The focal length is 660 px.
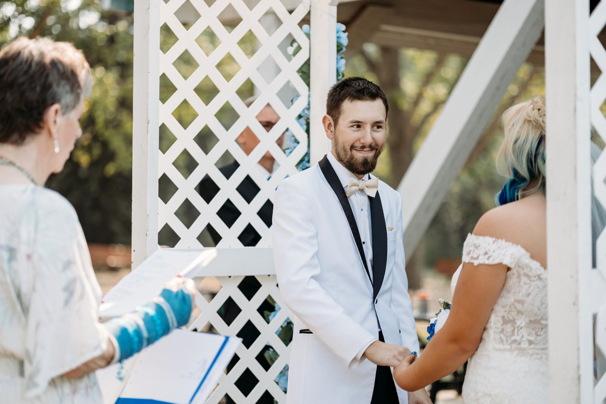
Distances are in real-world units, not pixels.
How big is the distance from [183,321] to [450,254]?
20.1 metres

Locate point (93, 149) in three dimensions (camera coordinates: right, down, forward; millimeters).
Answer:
(-3515, -878, 11016)

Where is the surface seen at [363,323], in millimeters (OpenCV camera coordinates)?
(234, 470, 2541)

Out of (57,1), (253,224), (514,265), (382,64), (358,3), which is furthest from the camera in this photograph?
(382,64)

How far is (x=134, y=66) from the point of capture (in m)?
3.05

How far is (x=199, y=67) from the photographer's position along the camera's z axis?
3279mm

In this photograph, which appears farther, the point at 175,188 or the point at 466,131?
the point at 175,188

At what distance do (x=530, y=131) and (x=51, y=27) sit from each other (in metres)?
8.97

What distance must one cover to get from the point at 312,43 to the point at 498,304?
1.97m

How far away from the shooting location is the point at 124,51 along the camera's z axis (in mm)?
10539

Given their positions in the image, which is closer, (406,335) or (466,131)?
(406,335)

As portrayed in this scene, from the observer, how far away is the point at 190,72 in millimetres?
12477

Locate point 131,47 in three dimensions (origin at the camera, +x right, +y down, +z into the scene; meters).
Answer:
(-2.72, -2.44, 10.40)

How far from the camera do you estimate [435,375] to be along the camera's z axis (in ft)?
7.29

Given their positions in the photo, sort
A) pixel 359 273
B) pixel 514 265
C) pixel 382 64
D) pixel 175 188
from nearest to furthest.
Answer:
1. pixel 514 265
2. pixel 359 273
3. pixel 382 64
4. pixel 175 188

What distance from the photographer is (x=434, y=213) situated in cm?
439

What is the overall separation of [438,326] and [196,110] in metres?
1.64

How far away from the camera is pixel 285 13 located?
11.5ft

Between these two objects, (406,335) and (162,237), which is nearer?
(406,335)

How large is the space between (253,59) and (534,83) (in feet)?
35.5

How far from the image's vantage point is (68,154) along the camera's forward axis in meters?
1.75

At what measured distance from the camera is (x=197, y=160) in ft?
10.4

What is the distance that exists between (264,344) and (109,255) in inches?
504
